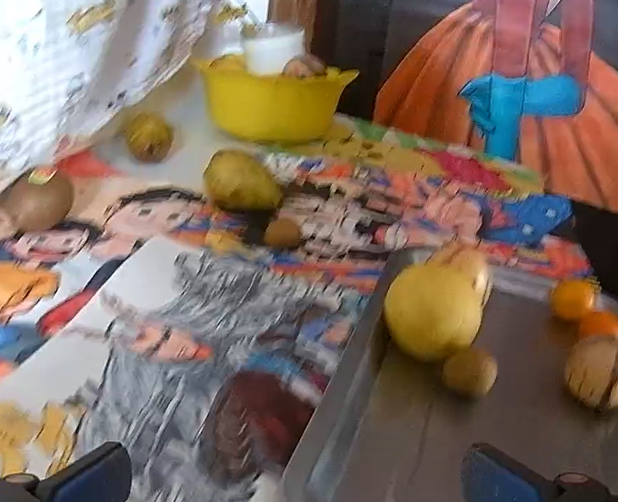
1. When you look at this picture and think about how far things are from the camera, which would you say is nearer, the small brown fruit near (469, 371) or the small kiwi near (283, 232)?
the small brown fruit
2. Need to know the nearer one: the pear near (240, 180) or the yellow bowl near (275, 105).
the pear
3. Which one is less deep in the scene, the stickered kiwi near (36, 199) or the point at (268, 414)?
the point at (268, 414)
